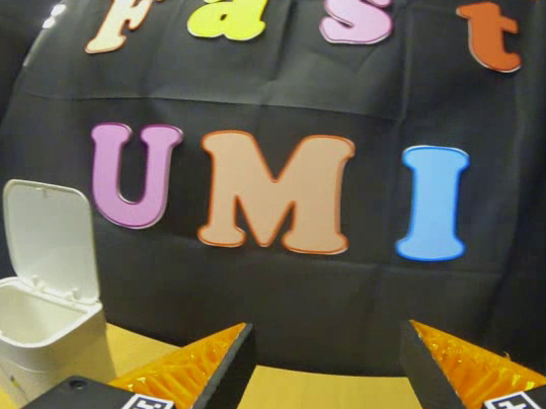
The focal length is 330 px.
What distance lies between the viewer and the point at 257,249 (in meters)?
0.75

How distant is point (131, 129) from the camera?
2.755ft

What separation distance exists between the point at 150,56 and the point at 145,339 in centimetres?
90.1

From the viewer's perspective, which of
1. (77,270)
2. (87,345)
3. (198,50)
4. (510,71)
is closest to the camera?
(87,345)

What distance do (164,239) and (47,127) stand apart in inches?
25.75

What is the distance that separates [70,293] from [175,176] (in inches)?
17.62

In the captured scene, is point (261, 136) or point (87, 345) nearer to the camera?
point (87, 345)

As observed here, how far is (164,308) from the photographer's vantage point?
80.3 centimetres

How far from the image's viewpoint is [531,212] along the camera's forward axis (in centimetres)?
59.6

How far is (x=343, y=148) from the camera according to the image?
27.87 inches

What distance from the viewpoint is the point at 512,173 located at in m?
0.61

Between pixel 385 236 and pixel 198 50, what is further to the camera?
pixel 198 50

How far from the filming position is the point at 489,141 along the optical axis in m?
0.63

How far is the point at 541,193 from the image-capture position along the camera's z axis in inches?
23.53

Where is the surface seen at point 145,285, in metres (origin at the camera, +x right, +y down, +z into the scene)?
(-0.344, 0.239, 0.816)

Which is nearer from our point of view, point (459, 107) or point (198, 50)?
point (459, 107)

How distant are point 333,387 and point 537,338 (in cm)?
52.1

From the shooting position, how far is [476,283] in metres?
0.61

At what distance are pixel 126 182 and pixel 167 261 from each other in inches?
10.30

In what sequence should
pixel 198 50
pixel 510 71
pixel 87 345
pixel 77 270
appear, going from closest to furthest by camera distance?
1. pixel 87 345
2. pixel 77 270
3. pixel 510 71
4. pixel 198 50

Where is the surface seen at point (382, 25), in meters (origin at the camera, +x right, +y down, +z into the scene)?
(0.262, -0.526, 0.712)

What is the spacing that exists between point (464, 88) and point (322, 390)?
2.792 feet

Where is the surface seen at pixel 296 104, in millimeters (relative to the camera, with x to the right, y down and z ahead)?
(49, -262, 739)
